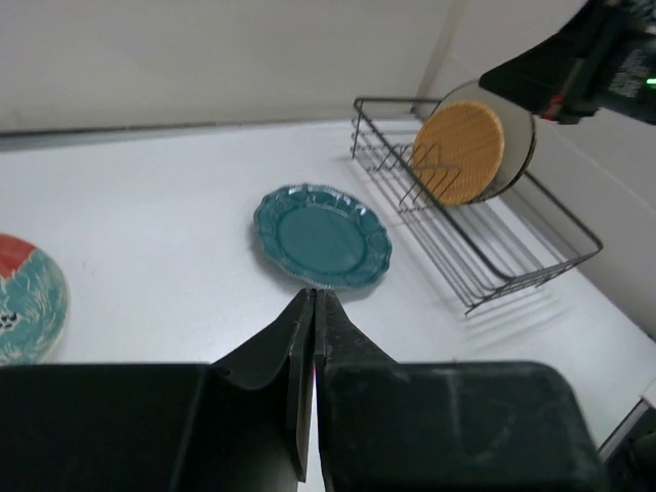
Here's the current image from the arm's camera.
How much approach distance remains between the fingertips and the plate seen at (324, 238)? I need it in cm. About 30.3 cm along the axis.
